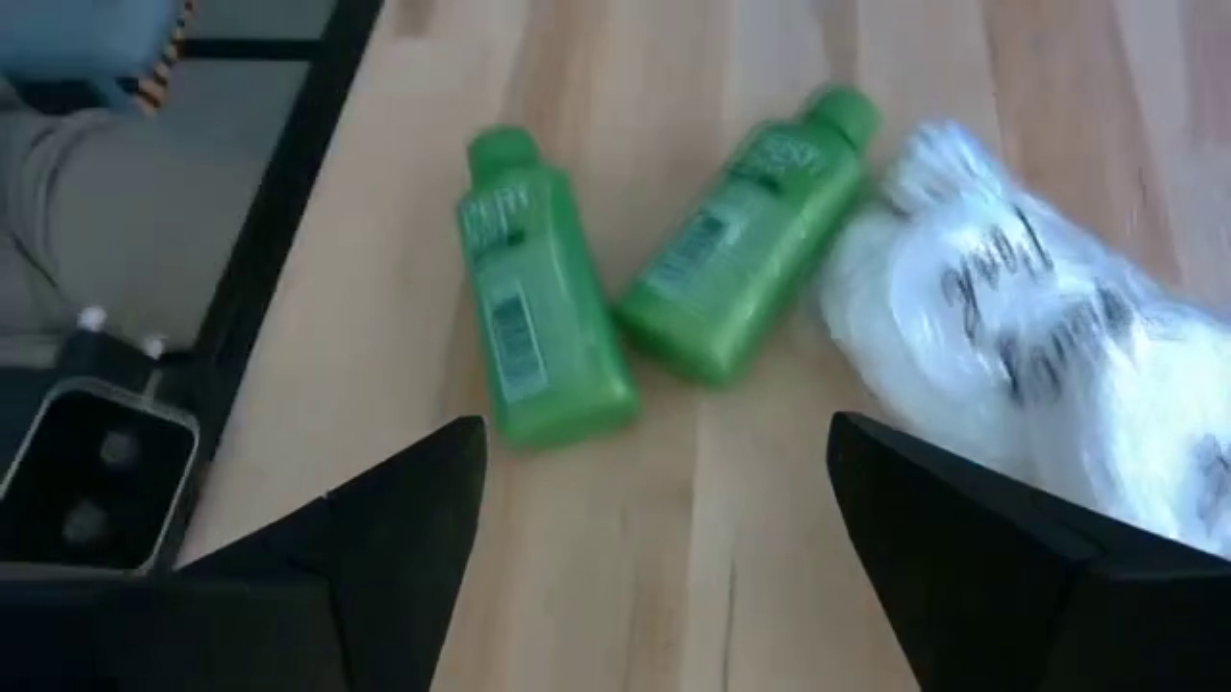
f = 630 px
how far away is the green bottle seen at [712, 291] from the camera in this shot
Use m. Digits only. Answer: 0.158
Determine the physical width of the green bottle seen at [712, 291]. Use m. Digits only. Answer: 0.034
